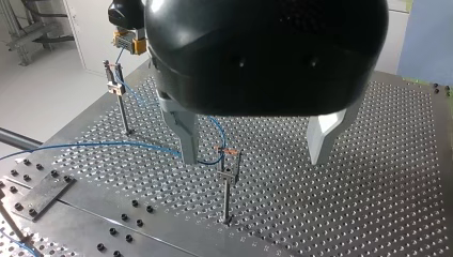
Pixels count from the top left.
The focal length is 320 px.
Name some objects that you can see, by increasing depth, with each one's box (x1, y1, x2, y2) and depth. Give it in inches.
- metal clamp stand: [217, 148, 241, 225], 18.5 in
- metal plate: [31, 70, 453, 257], 24.3 in
- metal clamp stand: [104, 60, 132, 135], 24.5 in

